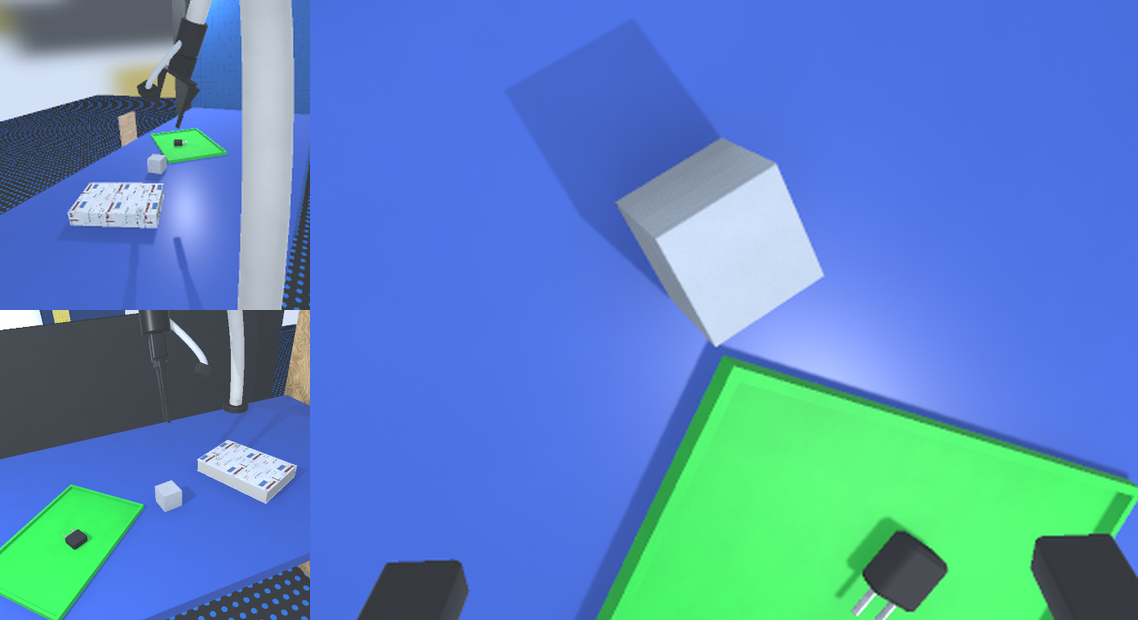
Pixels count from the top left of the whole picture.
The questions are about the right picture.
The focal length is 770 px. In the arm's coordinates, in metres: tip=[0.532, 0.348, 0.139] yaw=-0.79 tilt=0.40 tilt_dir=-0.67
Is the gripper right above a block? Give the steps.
Block: pixel (722, 237)
Where the gripper would land: (526, 222)
Gap right in the image ~ 0.054 m
Gap up in the image ~ -0.001 m
Image right, in the arm's axes = (cos(yaw), sin(yaw)) = (cos(-0.79), sin(-0.79)) = (0.704, -0.710)
Image up, in the arm's axes = (-sin(yaw), cos(yaw)) = (0.710, 0.704)
Move = gap right * image right + gap up * image up = 0.054 * (0.704, -0.710) + (-0.001) * (0.710, 0.704) = (0.037, -0.039) m
Goal = tip + move = (0.532, 0.348) + (0.037, -0.039) = (0.569, 0.309) m
Length of the move = sqrt(0.037**2 + (-0.039)**2) = 0.054 m
Lined up (within 0.02 m)? 0.054 >= 0.02, so no
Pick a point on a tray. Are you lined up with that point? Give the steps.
Tray: pixel (783, 584)
Where the gripper would land: (526, 222)
Gap right in the image ~ 0.094 m
Gap up in the image ~ -0.200 m
Image right, in the arm's axes = (cos(yaw), sin(yaw)) = (cos(-0.79), sin(-0.79)) = (0.704, -0.710)
Image up, in the arm's axes = (-sin(yaw), cos(yaw)) = (0.710, 0.704)
Move = gap right * image right + gap up * image up = 0.094 * (0.704, -0.710) + (-0.200) * (0.710, 0.704) = (-0.076, -0.208) m
Goal = tip + move = (0.532, 0.348) + (-0.076, -0.208) = (0.456, 0.140) m
Length of the move = sqrt((-0.076)**2 + (-0.208)**2) = 0.221 m
Lined up (within 0.02 m)? 0.221 >= 0.02, so no
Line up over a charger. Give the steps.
Charger: pixel (900, 575)
Where the gripper would land: (526, 222)
Gap right in the image ~ 0.149 m
Gap up in the image ~ -0.203 m
Image right, in the arm's axes = (cos(yaw), sin(yaw)) = (cos(-0.79), sin(-0.79)) = (0.704, -0.710)
Image up, in the arm's axes = (-sin(yaw), cos(yaw)) = (0.710, 0.704)
Move = gap right * image right + gap up * image up = 0.149 * (0.704, -0.710) + (-0.203) * (0.710, 0.704) = (-0.039, -0.249) m
Goal = tip + move = (0.532, 0.348) + (-0.039, -0.249) = (0.493, 0.099) m
Length of the move = sqrt((-0.039)**2 + (-0.249)**2) = 0.252 m
Already lined up (within 0.02 m)? 0.252 >= 0.02, so no
